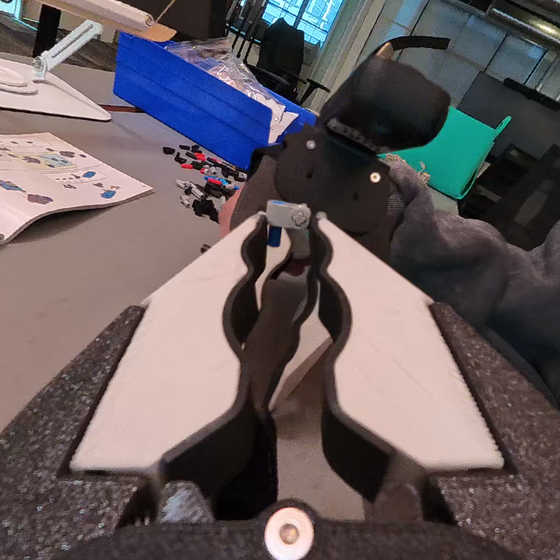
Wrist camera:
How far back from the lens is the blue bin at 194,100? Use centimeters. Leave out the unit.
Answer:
62.5
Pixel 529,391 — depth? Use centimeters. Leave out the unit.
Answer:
7.4
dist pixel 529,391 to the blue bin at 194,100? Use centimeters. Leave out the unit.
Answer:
64.4
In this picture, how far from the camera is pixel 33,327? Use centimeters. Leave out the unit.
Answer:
23.5
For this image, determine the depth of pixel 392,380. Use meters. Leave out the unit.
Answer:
0.077
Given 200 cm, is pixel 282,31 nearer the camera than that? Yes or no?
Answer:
No.
